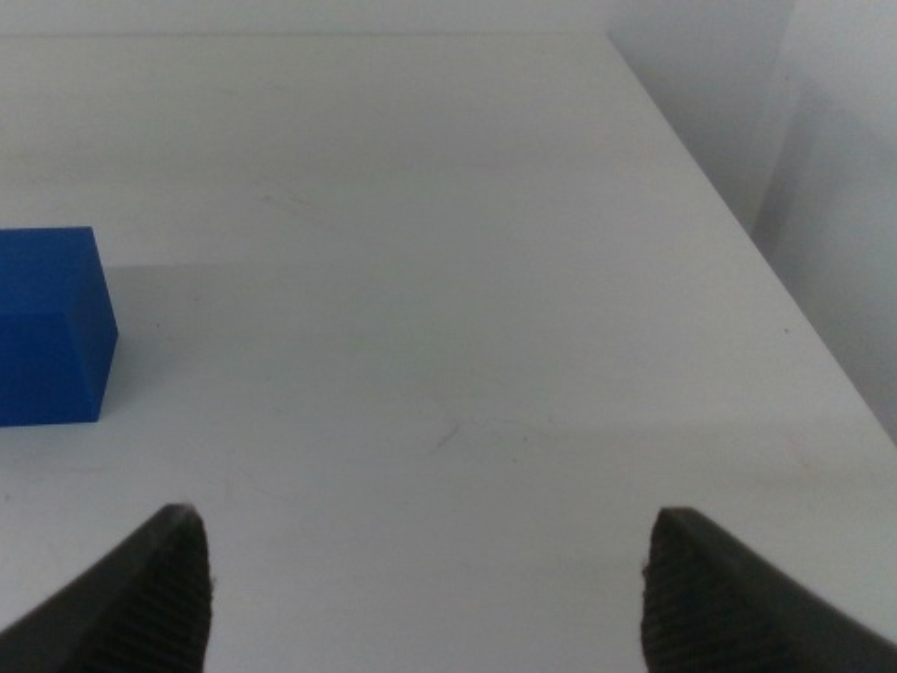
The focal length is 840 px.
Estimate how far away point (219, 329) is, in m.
0.347
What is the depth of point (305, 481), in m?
0.287
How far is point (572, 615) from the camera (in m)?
0.248
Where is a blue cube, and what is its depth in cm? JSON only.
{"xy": [14, 328], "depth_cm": 27.5}
